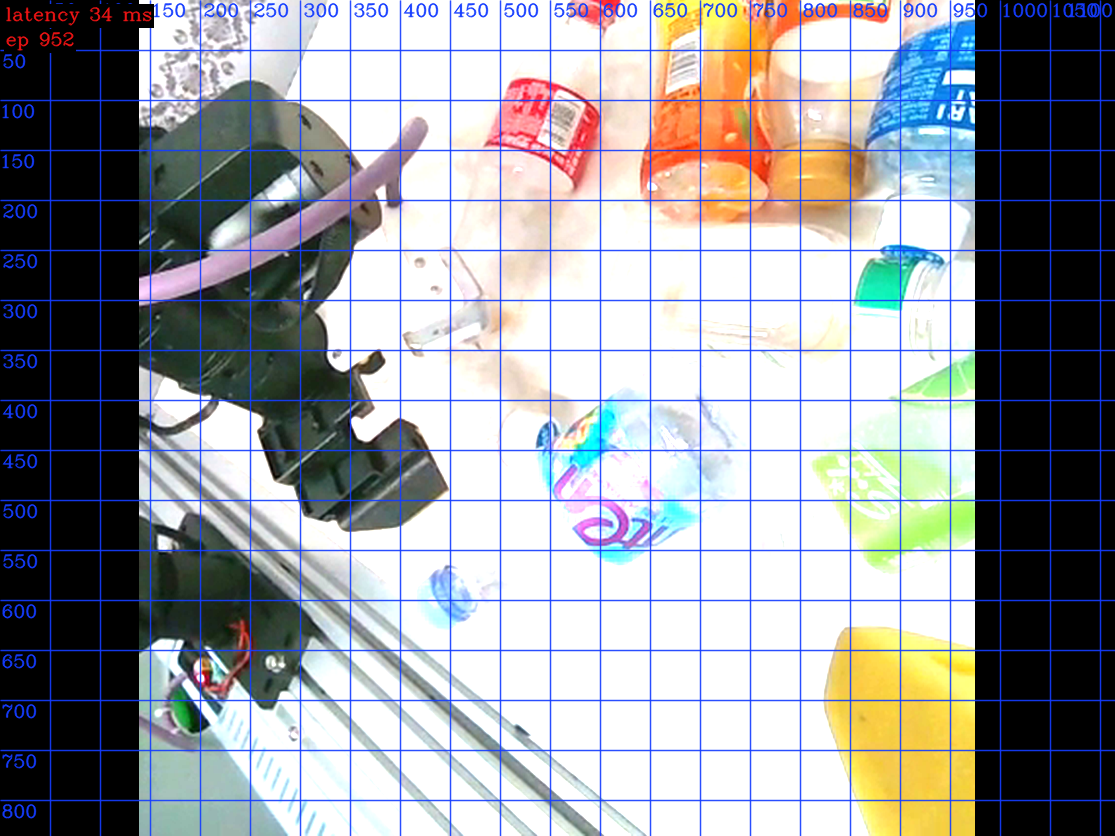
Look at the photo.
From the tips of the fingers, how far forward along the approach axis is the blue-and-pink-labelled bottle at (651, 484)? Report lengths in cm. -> 20.7 cm
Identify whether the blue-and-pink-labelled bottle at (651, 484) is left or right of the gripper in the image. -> Right
